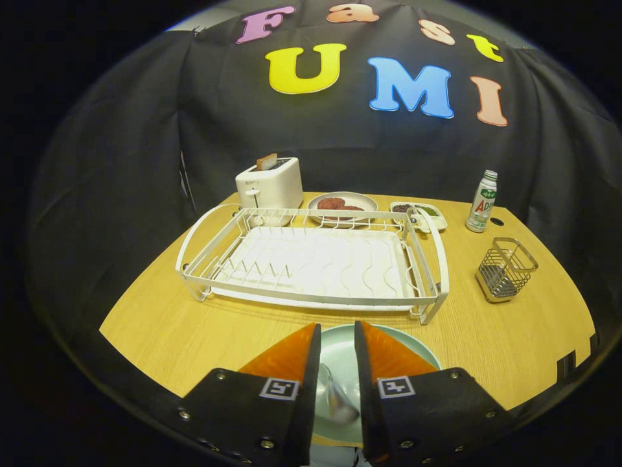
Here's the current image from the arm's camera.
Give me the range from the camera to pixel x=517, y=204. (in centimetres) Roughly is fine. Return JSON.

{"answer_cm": 69}

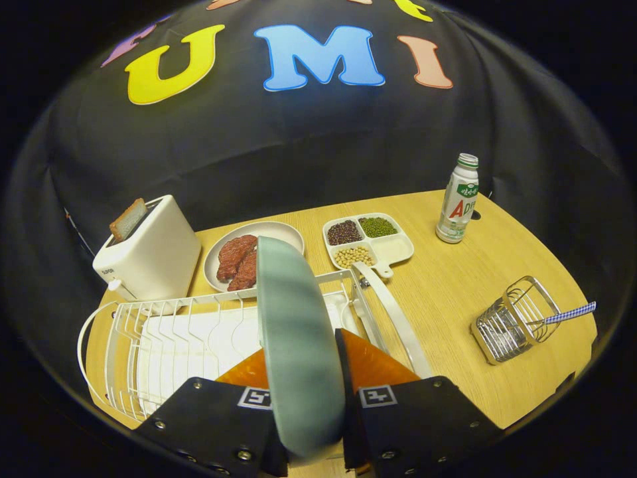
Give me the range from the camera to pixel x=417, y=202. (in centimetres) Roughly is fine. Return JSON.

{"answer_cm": 55}

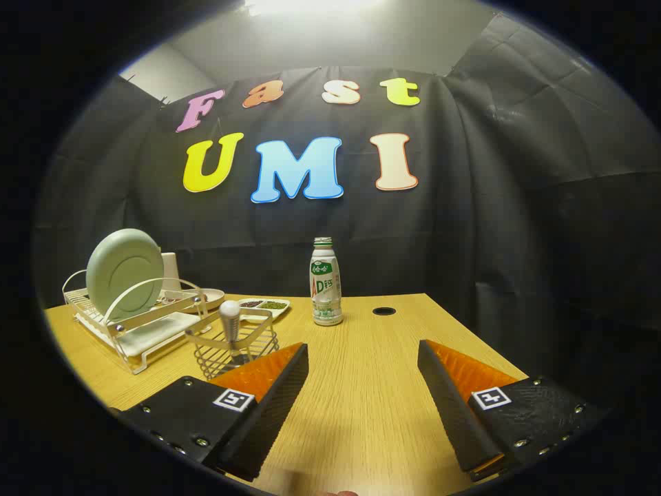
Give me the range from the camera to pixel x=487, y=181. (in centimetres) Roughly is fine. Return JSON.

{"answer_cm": 65}

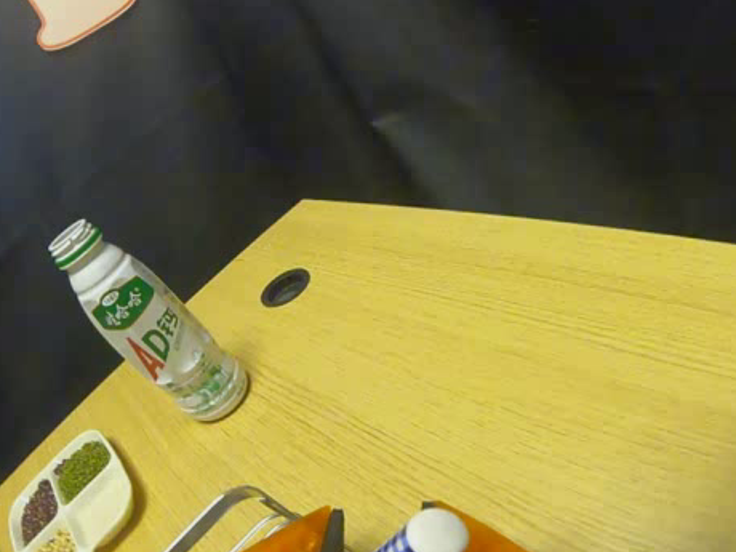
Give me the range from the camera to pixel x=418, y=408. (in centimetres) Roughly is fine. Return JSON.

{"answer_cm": 33}

